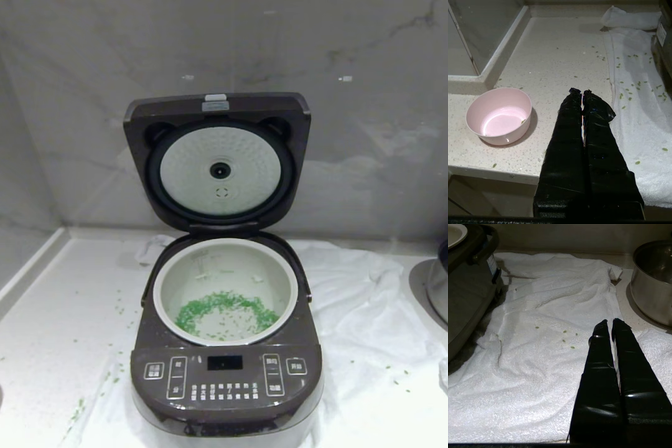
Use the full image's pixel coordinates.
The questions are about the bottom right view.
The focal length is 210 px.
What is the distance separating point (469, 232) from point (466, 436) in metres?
0.37

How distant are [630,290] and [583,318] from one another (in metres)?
0.17

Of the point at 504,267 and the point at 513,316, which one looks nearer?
the point at 513,316

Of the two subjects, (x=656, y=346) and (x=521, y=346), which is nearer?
(x=656, y=346)

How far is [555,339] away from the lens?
1.407 ft

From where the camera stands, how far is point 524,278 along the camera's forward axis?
2.012 ft

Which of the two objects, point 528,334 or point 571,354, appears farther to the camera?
point 528,334

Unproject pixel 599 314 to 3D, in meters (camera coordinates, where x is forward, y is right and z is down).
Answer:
(0.472, 0.092, -0.049)

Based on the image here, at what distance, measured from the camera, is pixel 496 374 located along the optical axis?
0.38 metres

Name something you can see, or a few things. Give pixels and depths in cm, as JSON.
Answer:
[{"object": "towel", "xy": [544, 353], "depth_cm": 40.5}]

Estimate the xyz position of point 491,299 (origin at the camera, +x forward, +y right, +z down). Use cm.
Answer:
(49.5, -15.0, -8.2)

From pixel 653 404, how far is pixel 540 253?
68.5cm

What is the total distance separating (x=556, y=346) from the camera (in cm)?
41.6

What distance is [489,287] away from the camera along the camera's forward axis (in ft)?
1.56

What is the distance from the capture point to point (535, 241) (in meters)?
0.70

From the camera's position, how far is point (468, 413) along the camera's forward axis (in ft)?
1.11

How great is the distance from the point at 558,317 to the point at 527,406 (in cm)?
21.3

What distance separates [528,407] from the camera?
1.088 ft
